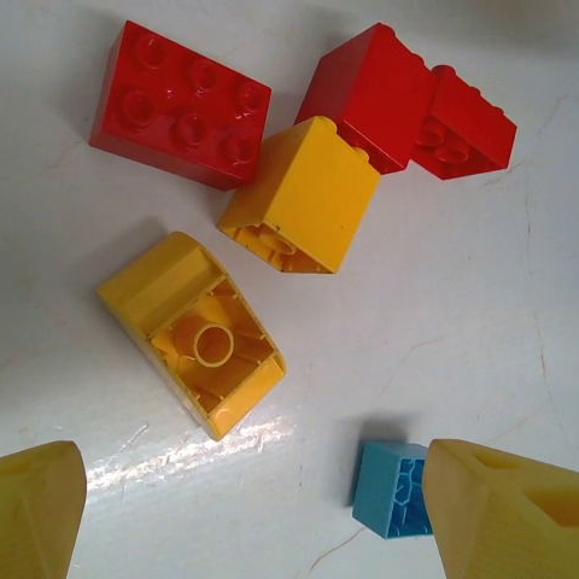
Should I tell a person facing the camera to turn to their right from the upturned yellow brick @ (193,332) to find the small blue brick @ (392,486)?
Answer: no
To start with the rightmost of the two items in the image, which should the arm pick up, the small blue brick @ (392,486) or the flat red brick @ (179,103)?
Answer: the small blue brick
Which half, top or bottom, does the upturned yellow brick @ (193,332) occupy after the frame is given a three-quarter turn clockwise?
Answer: bottom
